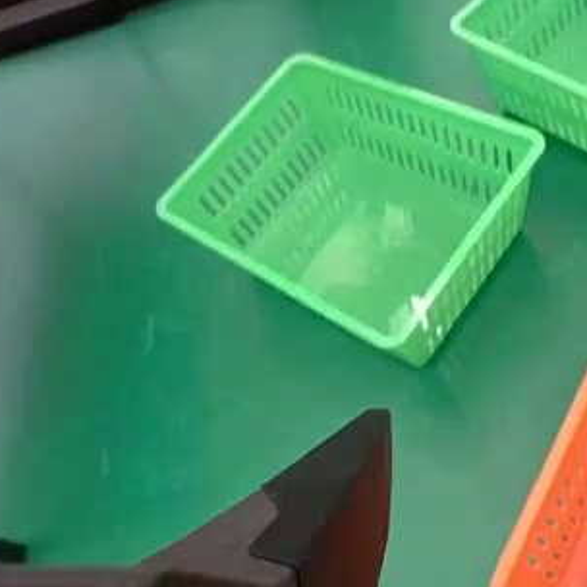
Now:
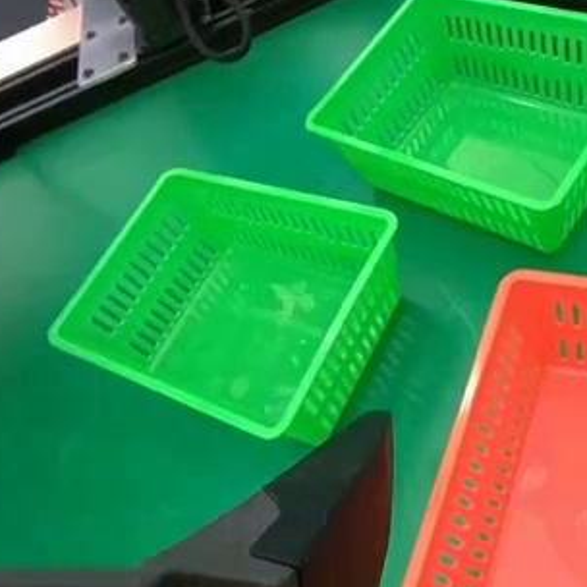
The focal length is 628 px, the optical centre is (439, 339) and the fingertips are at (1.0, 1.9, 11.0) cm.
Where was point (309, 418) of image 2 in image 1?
[421, 335]
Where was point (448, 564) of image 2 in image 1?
[559, 507]
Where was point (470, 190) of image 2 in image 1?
out of view
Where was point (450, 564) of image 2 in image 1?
[560, 508]
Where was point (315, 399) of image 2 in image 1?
[430, 317]
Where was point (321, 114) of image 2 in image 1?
[469, 18]
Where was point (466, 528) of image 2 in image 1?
[579, 474]
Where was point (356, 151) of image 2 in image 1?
[499, 63]
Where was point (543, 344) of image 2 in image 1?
out of view
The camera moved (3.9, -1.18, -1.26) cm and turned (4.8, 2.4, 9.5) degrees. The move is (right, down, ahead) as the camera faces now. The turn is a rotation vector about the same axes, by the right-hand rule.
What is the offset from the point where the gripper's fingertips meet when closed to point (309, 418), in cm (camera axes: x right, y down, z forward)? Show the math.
Same point in image 1: (421, 335)
Lens distortion: small
Without the rotation = (421, 335) rotated by (-4.8, -2.4, -9.5) degrees = (399, 393)
Disparity in x = 399 − 309 = 90 px
Pixels from centre = 399 − 439 = -40 px
Depth = (focal length × move right − pixels from centre × move ahead) / disparity = (628 × 3.9 − (-40) × (-1.26)) / 90 = (2449.2 − 50.4) / 90 = 2398.8 / 90 = 26.7 cm
Right of the camera = (x − centre x) × depth / focal length = (309 − 439) × 26.7 / 628 = -5.5 cm
Down from the camera = (y − centre y) × depth / focal length = (418 − 339) × 26.7 / 628 = 3.4 cm
Offset = (right, down, depth) − fingertips = (-5.5, 3.4, 26.7) − (1.0, 1.9, 11.0) = (-6.5, 1.5, 15.7) cm
Between the fingers? no
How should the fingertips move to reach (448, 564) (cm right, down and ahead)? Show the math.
Same point in image 1: (559, 507)
Lens distortion: small
Without the rotation = (559, 507) rotated by (-4.8, -2.4, -9.5) degrees = (566, 542)
Disparity in x = 566 − 448 = 118 px
Pixels from centre = 566 − 439 = 127 px
Depth = (focal length × move right − pixels from centre × move ahead) / disparity = (628 × 3.9 − 127 × (-1.26)) / 118 = (2449.2 − (-160.02)) / 118 = 2609.22 / 118 = 22.1 cm
Right of the camera = (x − centre x) × depth / focal length = (448 − 439) × 22.1 / 628 = 0.3 cm
Down from the camera = (y − centre y) × depth / focal length = (564 − 339) × 22.1 / 628 = 7.9 cm
Offset = (right, down, depth) − fingertips = (0.3, 7.9, 22.1) − (1.0, 1.9, 11.0) = (-0.7, 6.0, 11.1) cm
Between the fingers? no
